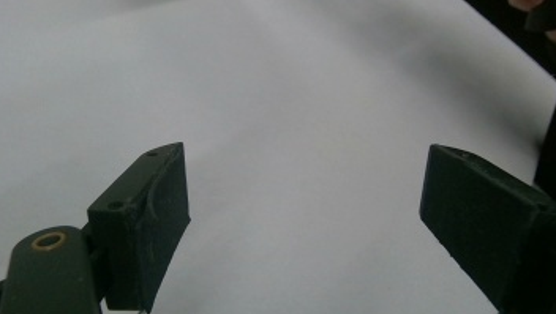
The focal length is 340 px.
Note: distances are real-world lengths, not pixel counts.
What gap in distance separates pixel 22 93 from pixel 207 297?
13.3cm

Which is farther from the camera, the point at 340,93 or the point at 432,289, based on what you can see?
the point at 340,93

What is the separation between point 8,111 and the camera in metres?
0.16

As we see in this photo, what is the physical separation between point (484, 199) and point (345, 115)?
17.8 centimetres

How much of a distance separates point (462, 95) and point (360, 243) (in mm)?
224

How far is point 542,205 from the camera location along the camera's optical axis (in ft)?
0.23

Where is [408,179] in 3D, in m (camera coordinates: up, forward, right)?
(-0.016, 0.248, 0.093)

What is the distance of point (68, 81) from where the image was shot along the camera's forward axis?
0.18m

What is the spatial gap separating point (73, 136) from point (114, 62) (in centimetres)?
5.5

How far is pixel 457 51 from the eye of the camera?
388 mm

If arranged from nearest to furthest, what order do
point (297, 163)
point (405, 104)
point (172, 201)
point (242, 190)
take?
point (172, 201) < point (242, 190) < point (297, 163) < point (405, 104)

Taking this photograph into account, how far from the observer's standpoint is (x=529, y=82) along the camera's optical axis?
0.42 metres

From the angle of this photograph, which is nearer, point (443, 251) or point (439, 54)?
point (443, 251)

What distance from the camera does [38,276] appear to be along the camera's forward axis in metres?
0.06

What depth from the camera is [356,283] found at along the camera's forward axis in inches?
7.33

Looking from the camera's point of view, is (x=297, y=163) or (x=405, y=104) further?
(x=405, y=104)

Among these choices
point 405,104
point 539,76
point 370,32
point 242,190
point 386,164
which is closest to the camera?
point 242,190

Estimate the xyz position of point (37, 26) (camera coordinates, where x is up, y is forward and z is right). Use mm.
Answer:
(73, 187, -134)

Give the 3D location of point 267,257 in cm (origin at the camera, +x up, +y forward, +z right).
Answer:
(-5.1, 17.3, -0.5)

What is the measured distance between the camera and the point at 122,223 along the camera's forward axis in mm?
65

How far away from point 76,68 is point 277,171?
0.408ft

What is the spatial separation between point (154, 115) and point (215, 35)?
87 mm

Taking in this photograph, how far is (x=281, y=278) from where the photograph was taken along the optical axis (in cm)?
17.0
